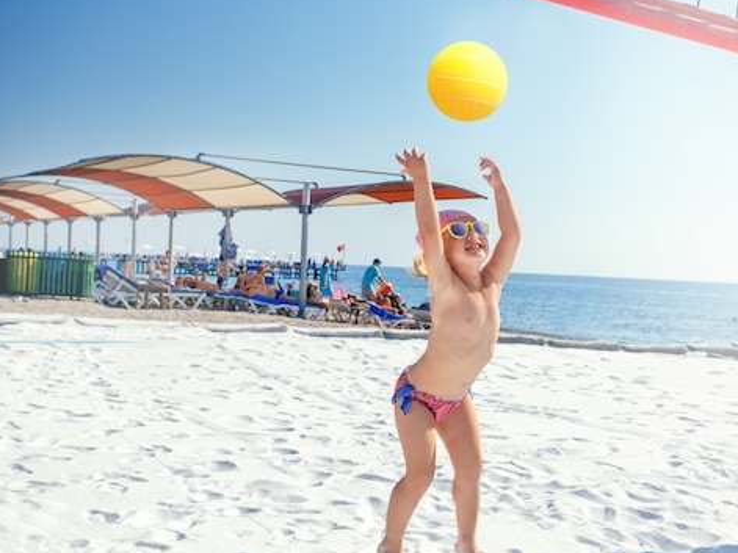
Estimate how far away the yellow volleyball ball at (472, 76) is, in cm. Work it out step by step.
Opposite edges: (426, 81), (508, 81)
True size ≈ 29.4 cm
Apparent size = 508 - 426 = 82 px
Focal length ≈ 810 px
Distance from the camera = focal length * true size / apparent size = 810 * 29.4 / 82 = 290.4 cm
